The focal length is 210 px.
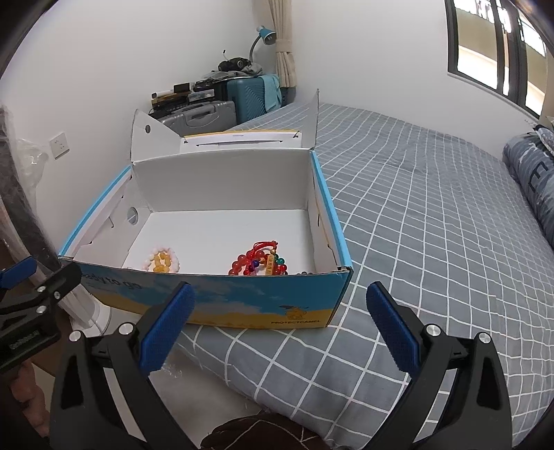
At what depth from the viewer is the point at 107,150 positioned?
701mm

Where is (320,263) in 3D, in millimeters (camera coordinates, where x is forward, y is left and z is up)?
(265, -47, -48)

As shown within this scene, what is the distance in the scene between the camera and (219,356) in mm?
208

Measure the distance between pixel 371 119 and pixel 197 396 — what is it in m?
1.460

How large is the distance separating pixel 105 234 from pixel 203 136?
0.394 m

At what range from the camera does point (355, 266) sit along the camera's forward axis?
296mm

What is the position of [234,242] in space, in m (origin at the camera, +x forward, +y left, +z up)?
(0.334, 0.076, -0.026)

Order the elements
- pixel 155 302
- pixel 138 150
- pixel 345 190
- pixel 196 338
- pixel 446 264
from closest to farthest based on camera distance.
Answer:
1. pixel 155 302
2. pixel 196 338
3. pixel 446 264
4. pixel 138 150
5. pixel 345 190

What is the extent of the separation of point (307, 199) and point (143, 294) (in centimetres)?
30.0

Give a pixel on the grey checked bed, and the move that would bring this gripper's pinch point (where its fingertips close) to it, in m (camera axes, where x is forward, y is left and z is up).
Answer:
[433, 215], offset (0.273, -0.346, 0.061)

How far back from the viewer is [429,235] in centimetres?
34.2

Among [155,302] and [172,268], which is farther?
[172,268]

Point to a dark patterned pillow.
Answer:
(533, 180)

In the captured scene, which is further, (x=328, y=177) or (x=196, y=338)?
(x=328, y=177)

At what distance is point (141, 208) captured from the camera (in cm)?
35.9

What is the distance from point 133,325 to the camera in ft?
0.203

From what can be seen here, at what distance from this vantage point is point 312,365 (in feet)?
0.623

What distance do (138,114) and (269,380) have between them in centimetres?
50.3

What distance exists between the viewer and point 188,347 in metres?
0.226
